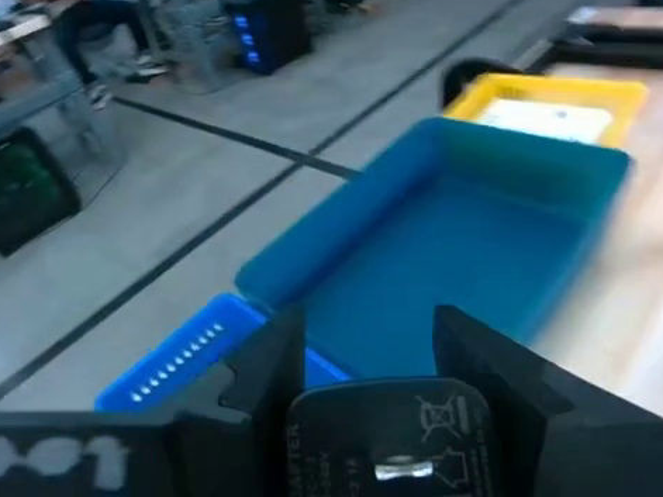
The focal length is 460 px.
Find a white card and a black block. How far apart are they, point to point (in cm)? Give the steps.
White card: at (548, 120), depth ≈ 44.1 cm
Black block: at (387, 439), depth ≈ 6.7 cm
Offset across the image ≈ 25.2 cm
Depth offset = 44.1 - 6.7 = 37.4 cm
Straight-line distance = √(offset across the image² + depth offset²) = √(25.2² + 37.4²) = 45.1 cm
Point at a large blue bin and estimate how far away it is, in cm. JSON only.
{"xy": [444, 258], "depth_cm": 39.0}
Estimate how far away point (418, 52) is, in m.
2.945
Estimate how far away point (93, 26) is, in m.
3.295
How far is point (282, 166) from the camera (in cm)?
228.8
